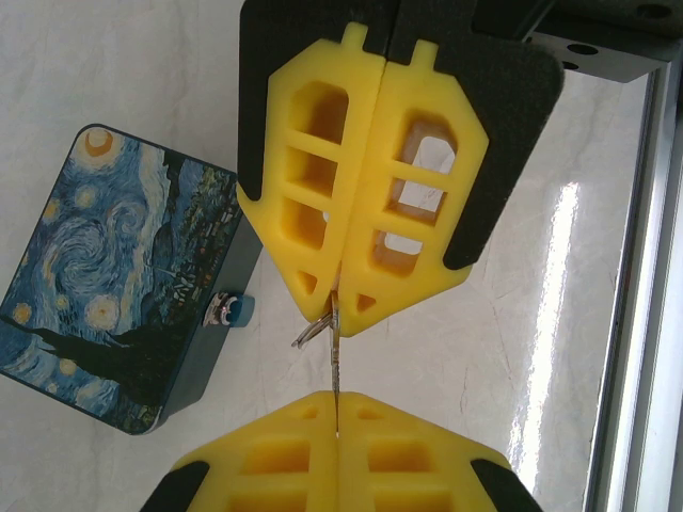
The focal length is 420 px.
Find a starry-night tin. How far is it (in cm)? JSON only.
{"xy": [107, 277], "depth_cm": 26.5}
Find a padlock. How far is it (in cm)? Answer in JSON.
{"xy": [235, 310], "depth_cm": 30.2}
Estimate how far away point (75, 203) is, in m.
0.272
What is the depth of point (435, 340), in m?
0.311
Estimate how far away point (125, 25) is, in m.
0.370
